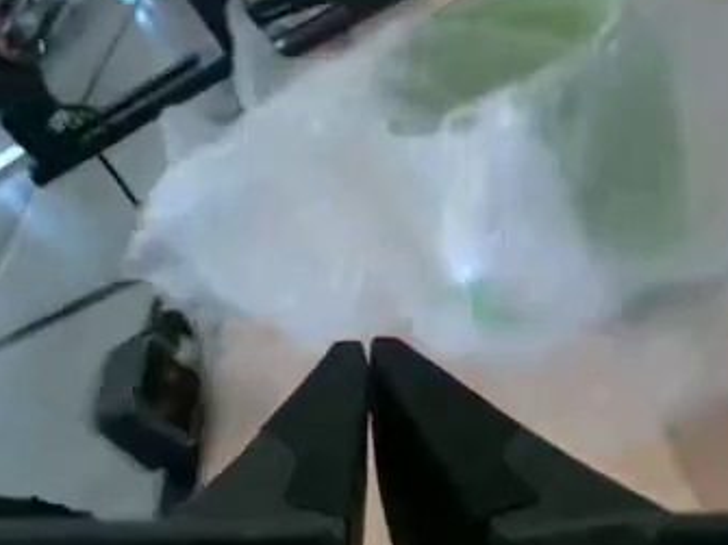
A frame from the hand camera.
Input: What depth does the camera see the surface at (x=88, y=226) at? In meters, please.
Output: Around 2.472 meters.
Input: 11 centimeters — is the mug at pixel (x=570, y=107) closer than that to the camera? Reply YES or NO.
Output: NO
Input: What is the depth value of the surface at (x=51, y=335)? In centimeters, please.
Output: About 203.1 centimeters.
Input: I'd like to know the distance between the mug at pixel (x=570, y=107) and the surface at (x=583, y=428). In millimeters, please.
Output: 113 millimeters or so.
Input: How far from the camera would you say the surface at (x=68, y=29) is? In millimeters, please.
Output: That's 3980 millimeters.
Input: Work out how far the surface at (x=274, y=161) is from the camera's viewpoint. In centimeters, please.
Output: Approximately 20.6 centimeters.
